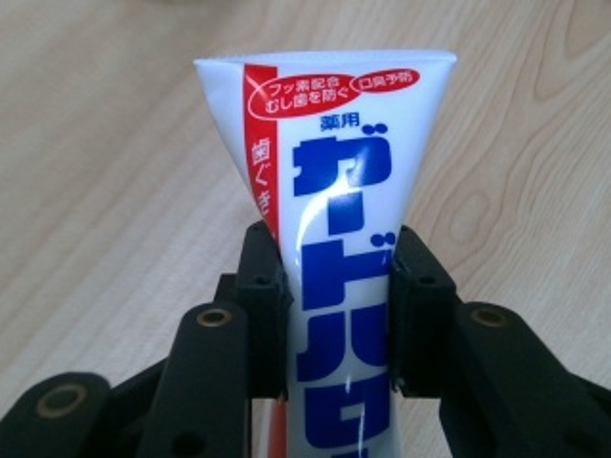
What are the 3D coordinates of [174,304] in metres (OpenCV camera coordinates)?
(-0.050, 0.029, 0.154)

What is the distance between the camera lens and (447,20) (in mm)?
192

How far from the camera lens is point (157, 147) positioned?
16.6cm

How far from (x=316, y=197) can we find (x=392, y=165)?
0.055ft

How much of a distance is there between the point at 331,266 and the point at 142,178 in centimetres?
10.8

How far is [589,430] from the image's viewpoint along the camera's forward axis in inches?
1.95

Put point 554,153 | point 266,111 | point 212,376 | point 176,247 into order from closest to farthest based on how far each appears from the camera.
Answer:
point 212,376, point 266,111, point 176,247, point 554,153

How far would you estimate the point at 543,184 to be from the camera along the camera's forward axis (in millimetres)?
180

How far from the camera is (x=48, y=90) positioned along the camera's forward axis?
6.54 inches

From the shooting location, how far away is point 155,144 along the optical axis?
0.166 meters

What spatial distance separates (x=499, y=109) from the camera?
18.5 cm

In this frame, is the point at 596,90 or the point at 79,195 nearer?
the point at 79,195

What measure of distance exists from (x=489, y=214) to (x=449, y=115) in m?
0.046

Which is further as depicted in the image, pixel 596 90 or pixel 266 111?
pixel 596 90

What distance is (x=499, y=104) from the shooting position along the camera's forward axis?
0.608 feet

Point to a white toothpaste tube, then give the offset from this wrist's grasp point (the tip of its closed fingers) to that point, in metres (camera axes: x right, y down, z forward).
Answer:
[344,180], offset (0.004, -0.017, -0.030)

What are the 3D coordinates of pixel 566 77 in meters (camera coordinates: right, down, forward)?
(0.117, -0.068, 0.192)

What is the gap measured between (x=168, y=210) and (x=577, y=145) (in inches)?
6.91
